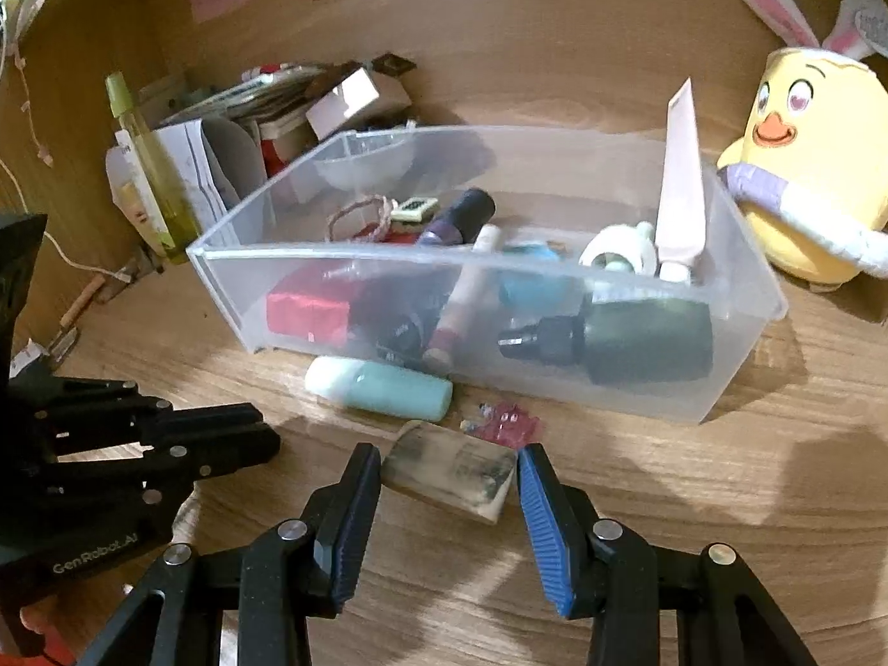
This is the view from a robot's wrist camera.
> How must the pink trinket seen at (507, 429) translate in the camera frame (left/right, up/down, forward/back) to arrive where the mint tube seen at (383, 391) is? No need to be exact.
54 mm to the left, 15 mm up and 11 mm forward
> The pink trinket is the target. Which way does the yellow-green bottle have to move in the image to reach it, right or left?
right
> With the gripper camera view in mind, would the mint tube be narrower than 11 mm?
no
> Answer farther or closer: relative to the camera, which way must the yellow-green bottle move to reach the mint tube?
closer
> To get the mint tube onto the yellow-green bottle, is the required image direction down or up?
up
